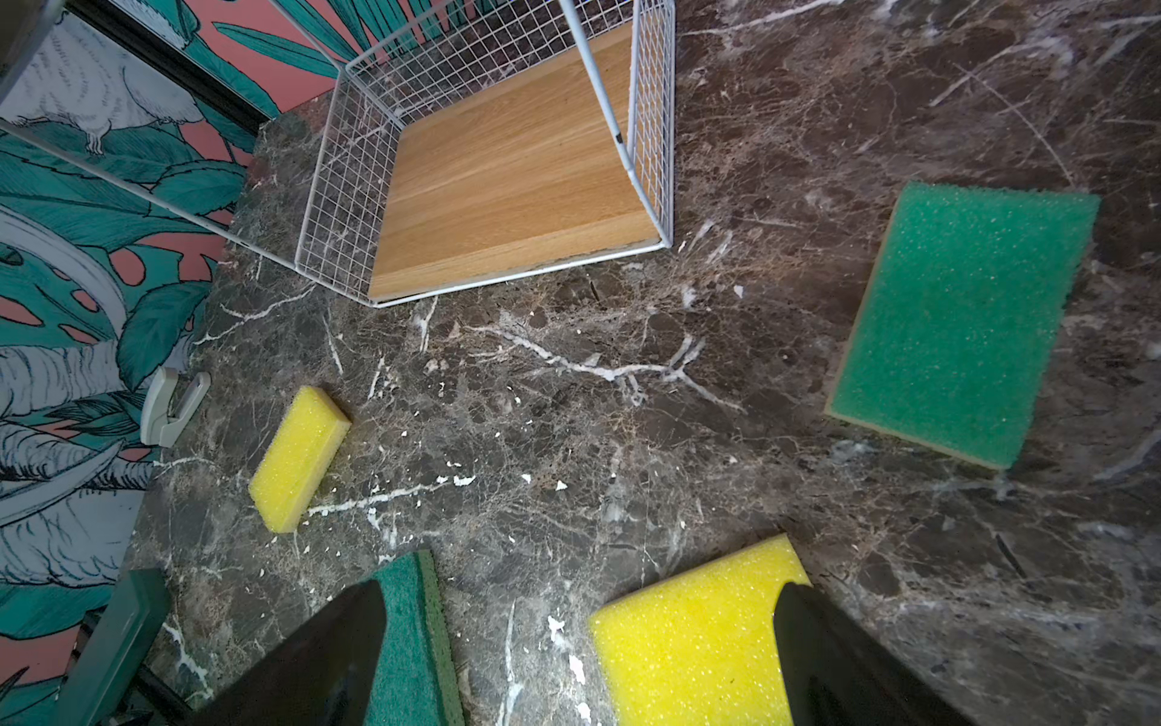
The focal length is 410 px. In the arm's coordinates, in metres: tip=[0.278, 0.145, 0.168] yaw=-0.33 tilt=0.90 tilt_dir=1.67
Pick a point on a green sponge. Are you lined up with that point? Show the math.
Green sponge: pixel (949, 346)
Going straight down, the gripper lands at: (703, 559)
Gap right in the picture ≈ 0.123 m
Gap up in the picture ≈ 0.088 m
Picture right, in the arm's axes = (cos(yaw), sin(yaw)) = (cos(-0.33), sin(-0.33)) = (0.946, -0.324)
Picture up, in the arm's axes = (-sin(yaw), cos(yaw)) = (0.324, 0.946)
Move = gap right × picture right + gap up × picture up = 0.123 × (0.946, -0.324) + 0.088 × (0.324, 0.946) = (0.145, 0.043) m
Target = tip + move = (0.278, 0.145) + (0.145, 0.043) = (0.423, 0.188) m
Distance to move = √(0.145² + 0.043²) = 0.151 m
Lined up (within 0.02 m)? 0.151 ≥ 0.02, so no
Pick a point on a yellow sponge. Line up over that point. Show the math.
Yellow sponge: pixel (312, 429)
Going straight down, the gripper lands at: (703, 559)
Gap right in the picture ≈ -0.341 m
Gap up in the picture ≈ 0.099 m
Picture right, in the arm's axes = (cos(yaw), sin(yaw)) = (cos(-0.33), sin(-0.33)) = (0.946, -0.324)
Picture up, in the arm's axes = (-sin(yaw), cos(yaw)) = (0.324, 0.946)
Move = gap right × picture right + gap up × picture up = -0.341 × (0.946, -0.324) + 0.099 × (0.324, 0.946) = (-0.291, 0.204) m
Target = tip + move = (0.278, 0.145) + (-0.291, 0.204) = (-0.013, 0.349) m
Distance to move = √((-0.291)² + 0.204²) = 0.355 m
Lined up to begin with (within 0.02 m)? 0.355 ≥ 0.02, so no
